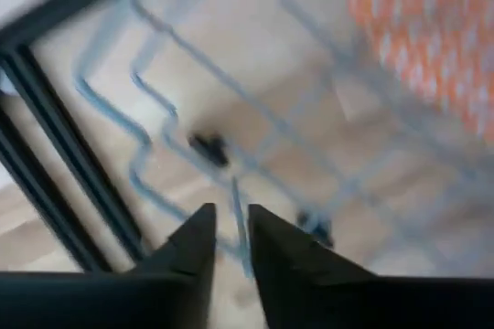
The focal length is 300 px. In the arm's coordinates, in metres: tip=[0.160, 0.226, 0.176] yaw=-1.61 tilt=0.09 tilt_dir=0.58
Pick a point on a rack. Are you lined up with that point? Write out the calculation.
Rack: pixel (236, 206)
Spot straight below the gripper: (227, 137)
Gap right in the image ~ 0.011 m
Gap up in the image ~ -0.071 m
Image right, in the arm's axes = (cos(yaw), sin(yaw)) = (cos(-1.61), sin(-1.61)) = (-0.039, -0.999)
Image up, in the arm's axes = (-sin(yaw), cos(yaw)) = (0.999, -0.039)
Move = gap right * image right + gap up * image up = 0.011 * (-0.039, -0.999) + (-0.071) * (0.999, -0.039) = (-0.071, -0.008) m
New position = tip + move = (0.160, 0.226) + (-0.071, -0.008) = (0.089, 0.218) m
Distance to move = sqrt((-0.071)**2 + (-0.008)**2) = 0.071 m
Lined up (within 0.02 m)? 0.071 >= 0.02, so no
